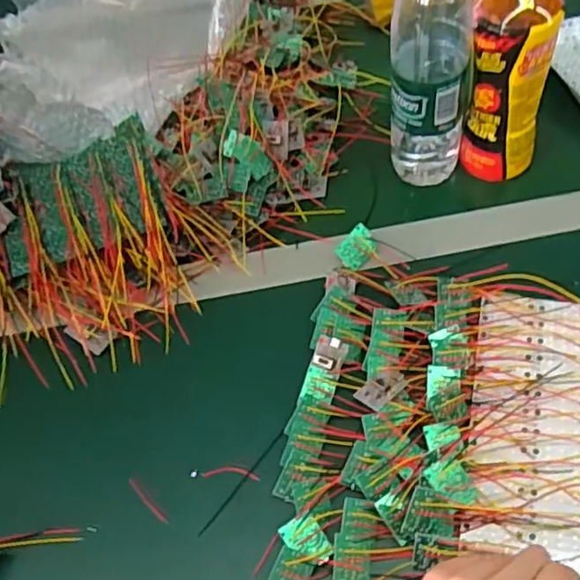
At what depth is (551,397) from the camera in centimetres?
44.8

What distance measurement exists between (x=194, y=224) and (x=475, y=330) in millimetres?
268

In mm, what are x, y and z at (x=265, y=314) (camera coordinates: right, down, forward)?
(-18, 24, 530)

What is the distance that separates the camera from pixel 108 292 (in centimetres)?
53.9

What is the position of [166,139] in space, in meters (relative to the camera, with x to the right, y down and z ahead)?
(-0.121, -0.147, 0.676)

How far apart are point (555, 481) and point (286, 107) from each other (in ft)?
1.469

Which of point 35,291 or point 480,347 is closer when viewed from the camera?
point 480,347

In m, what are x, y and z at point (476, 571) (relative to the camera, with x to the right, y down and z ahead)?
(0.111, 0.167, 0.335)

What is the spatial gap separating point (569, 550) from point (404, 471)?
12.5 centimetres

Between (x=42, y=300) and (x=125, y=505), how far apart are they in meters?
0.191

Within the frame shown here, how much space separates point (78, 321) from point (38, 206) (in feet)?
0.376

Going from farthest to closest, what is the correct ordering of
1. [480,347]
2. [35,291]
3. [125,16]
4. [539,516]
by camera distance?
[125,16] → [35,291] → [480,347] → [539,516]

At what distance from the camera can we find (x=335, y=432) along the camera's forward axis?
0.459 metres

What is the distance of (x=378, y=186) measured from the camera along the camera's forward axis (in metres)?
0.621

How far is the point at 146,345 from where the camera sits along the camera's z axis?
52.2 cm

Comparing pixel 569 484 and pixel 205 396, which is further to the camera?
pixel 205 396

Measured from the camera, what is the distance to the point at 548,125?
24.87 inches

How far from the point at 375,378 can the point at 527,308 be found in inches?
5.74

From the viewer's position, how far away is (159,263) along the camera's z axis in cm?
53.9

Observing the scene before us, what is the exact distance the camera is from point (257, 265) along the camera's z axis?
1.863ft

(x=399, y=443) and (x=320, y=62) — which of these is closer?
(x=399, y=443)

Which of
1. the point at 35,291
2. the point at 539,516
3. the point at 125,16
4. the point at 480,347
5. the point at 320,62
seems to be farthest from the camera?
the point at 125,16

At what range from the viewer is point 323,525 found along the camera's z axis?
414 millimetres
